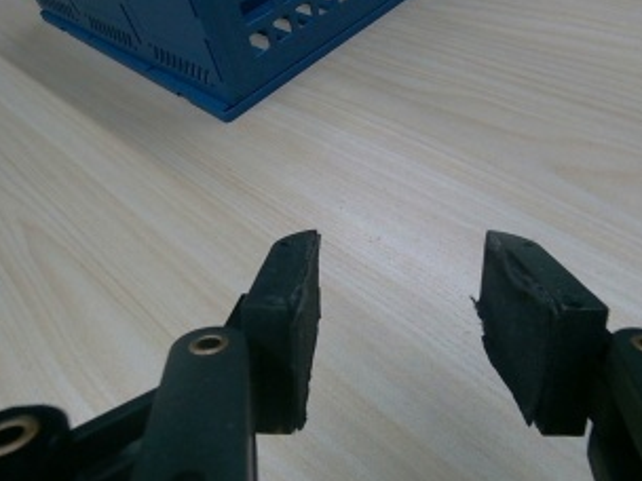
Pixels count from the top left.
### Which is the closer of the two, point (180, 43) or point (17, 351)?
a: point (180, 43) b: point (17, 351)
b

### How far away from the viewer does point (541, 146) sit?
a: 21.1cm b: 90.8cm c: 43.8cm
a

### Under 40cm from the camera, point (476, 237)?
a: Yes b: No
a

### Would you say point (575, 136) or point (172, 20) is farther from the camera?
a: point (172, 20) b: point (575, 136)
a

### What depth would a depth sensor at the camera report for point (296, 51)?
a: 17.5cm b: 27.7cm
b

